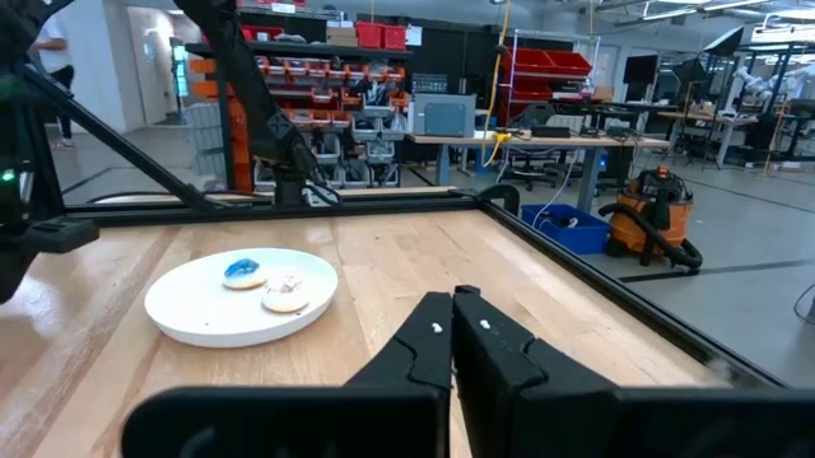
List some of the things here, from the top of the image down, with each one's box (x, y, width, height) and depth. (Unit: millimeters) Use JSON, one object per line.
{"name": "red plastic bin", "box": [355, 22, 28, 26], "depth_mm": 2365}
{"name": "red plastic bin", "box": [382, 25, 24, 26], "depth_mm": 2400}
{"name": "red plastic bin", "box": [502, 48, 53, 31], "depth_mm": 3320}
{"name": "red plastic bin", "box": [545, 51, 47, 25], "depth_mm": 3393}
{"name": "black computer monitor", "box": [624, 55, 34, 29], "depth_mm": 4084}
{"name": "orange storage bin", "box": [306, 62, 24, 16], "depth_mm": 2285}
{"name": "red plastic bin", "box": [502, 79, 51, 24], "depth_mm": 3461}
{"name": "gray metal box", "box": [414, 93, 62, 44], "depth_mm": 2321}
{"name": "orange vacuum cleaner", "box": [599, 167, 104, 105], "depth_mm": 2645}
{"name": "blue plastic bin", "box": [521, 205, 89, 49], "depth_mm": 2764}
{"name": "white plate", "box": [145, 248, 192, 99], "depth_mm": 430}
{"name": "frosted cookie", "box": [223, 258, 43, 31], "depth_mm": 476}
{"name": "frosted cookie", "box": [262, 271, 47, 42], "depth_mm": 444}

